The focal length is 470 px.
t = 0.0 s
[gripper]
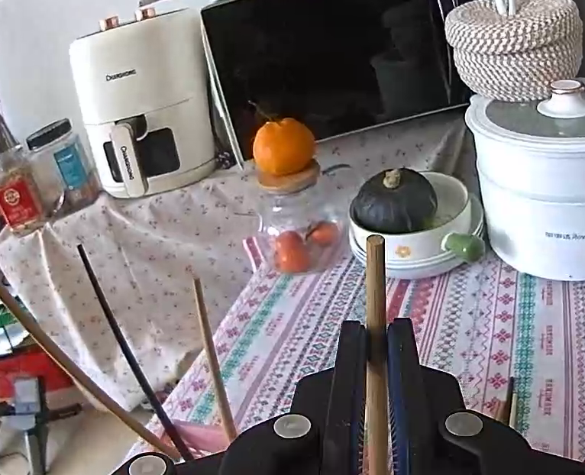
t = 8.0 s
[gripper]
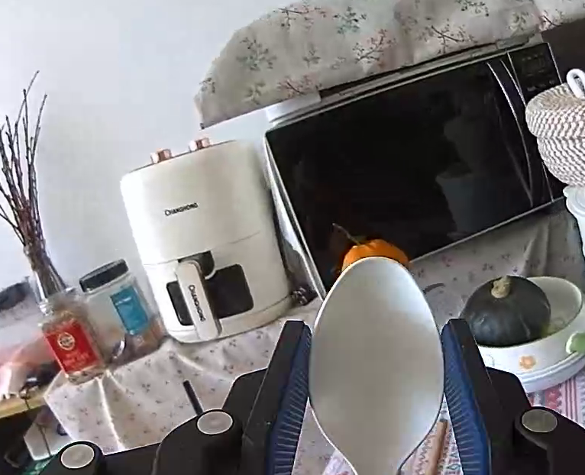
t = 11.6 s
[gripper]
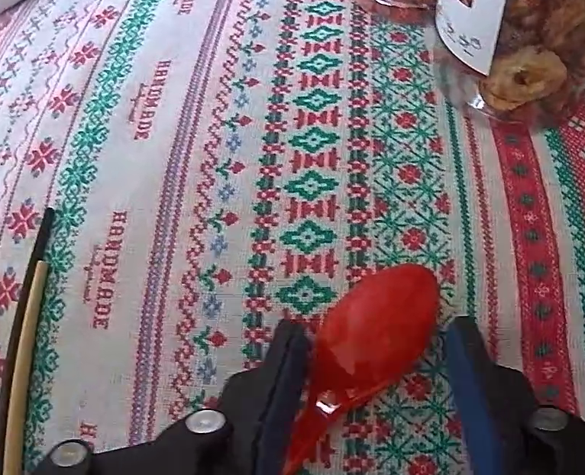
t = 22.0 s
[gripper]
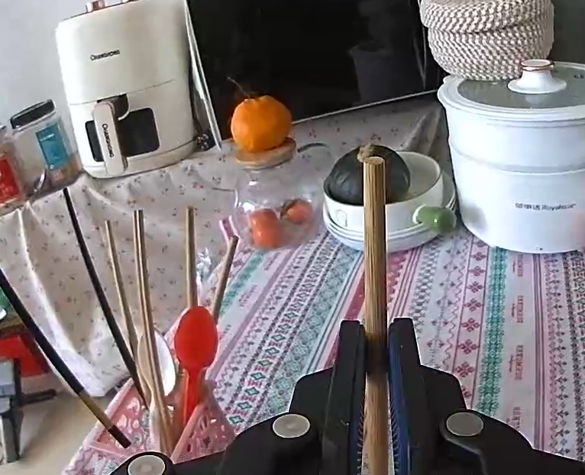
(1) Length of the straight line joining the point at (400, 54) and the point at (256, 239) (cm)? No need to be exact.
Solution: Close to 36 cm.
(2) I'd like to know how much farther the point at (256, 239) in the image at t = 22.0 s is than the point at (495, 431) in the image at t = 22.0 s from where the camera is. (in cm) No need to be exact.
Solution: It's 56 cm farther away.
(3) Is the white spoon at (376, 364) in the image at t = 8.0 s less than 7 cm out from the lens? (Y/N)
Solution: N
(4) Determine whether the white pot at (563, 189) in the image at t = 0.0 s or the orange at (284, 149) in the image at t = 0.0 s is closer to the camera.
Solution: Should be the white pot.
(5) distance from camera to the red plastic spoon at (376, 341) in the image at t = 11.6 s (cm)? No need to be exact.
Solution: I'd say 11 cm.
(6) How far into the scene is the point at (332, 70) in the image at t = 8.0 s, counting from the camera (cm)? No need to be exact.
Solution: It's about 56 cm away.
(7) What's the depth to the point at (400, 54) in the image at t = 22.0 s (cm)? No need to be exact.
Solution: 68 cm, roughly.
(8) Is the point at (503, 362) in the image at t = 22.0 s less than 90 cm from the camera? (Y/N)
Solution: Y
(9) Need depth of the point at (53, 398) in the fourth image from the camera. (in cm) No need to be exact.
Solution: Roughly 90 cm.
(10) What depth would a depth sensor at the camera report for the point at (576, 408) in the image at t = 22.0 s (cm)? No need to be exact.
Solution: It's 31 cm away.
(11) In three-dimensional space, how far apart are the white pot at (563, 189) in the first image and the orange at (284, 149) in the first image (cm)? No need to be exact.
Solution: Estimated: 33 cm.
